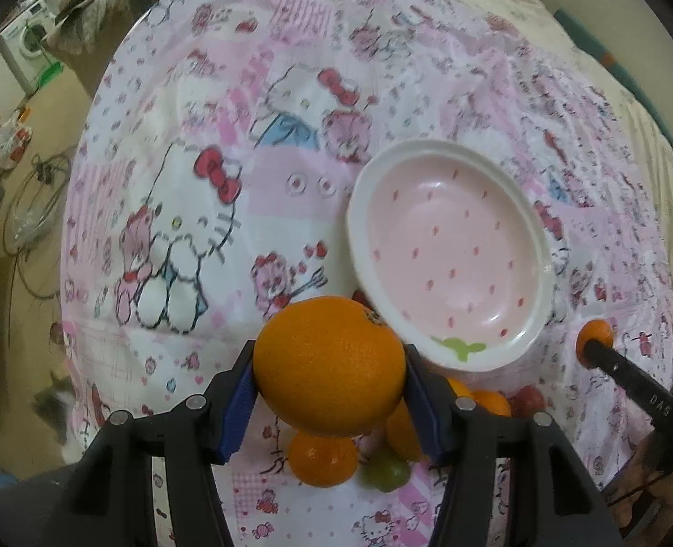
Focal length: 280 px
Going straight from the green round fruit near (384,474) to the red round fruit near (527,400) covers 13.6 cm.
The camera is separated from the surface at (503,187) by 23.1 cm.
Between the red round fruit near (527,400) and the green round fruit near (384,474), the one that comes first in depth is the green round fruit.
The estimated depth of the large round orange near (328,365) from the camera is 8.7 cm.
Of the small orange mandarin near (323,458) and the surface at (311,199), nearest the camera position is the small orange mandarin near (323,458).
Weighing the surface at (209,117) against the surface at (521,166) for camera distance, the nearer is the surface at (209,117).
